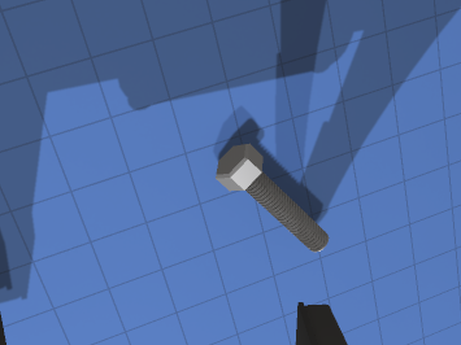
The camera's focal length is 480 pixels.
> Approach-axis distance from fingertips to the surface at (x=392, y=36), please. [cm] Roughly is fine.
3 cm
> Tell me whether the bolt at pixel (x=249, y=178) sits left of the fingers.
no
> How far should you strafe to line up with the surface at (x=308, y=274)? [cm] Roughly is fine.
right 4 cm
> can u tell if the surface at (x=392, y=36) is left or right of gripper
right
